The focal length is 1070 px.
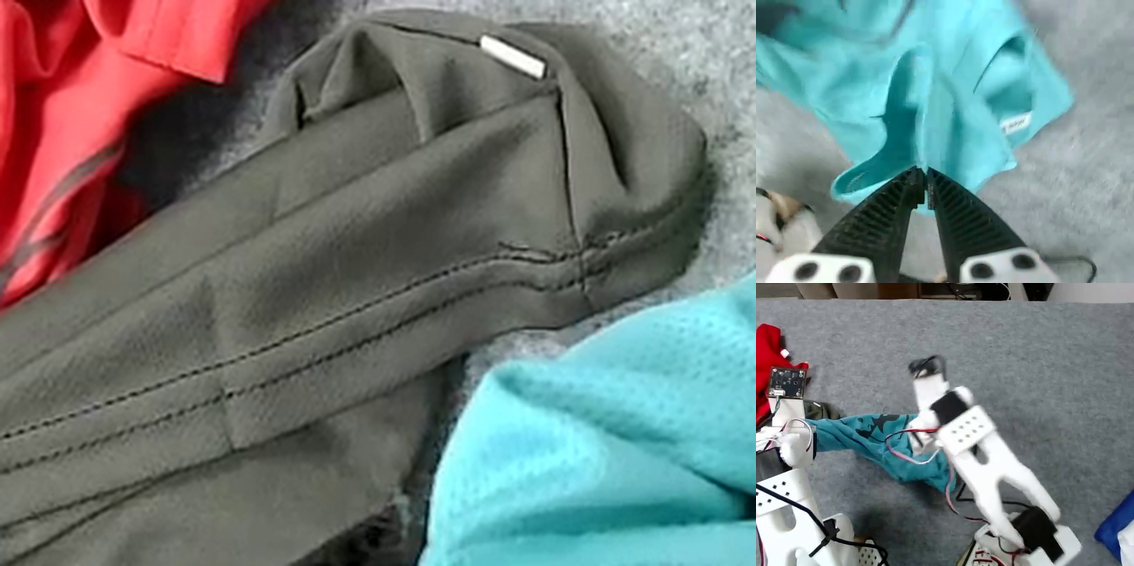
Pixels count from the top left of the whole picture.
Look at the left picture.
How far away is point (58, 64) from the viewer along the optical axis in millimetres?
253

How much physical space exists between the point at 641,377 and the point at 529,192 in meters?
0.108

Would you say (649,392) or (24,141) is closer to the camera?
(649,392)

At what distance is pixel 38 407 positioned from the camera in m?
0.217

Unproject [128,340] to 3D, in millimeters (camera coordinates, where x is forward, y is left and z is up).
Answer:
(218, 49, -12)

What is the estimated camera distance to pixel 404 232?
22.7 cm

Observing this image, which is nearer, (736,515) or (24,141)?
(736,515)

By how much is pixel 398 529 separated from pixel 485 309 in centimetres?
11.5

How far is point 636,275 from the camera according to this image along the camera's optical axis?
0.756 ft

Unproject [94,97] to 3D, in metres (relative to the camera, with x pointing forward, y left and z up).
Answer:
(0.248, 0.062, 0.041)

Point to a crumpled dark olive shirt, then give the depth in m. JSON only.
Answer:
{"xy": [231, 373], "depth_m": 0.220}

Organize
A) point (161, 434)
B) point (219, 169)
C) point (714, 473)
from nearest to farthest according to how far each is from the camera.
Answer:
point (714, 473) < point (161, 434) < point (219, 169)

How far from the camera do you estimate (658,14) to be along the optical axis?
0.247 metres

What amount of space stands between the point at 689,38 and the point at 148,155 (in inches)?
5.39

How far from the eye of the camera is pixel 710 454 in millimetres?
116

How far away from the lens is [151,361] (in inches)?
8.60

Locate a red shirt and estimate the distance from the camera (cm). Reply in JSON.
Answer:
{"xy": [61, 22], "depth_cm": 25.4}

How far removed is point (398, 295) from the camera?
229 millimetres

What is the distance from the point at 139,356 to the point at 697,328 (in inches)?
5.04
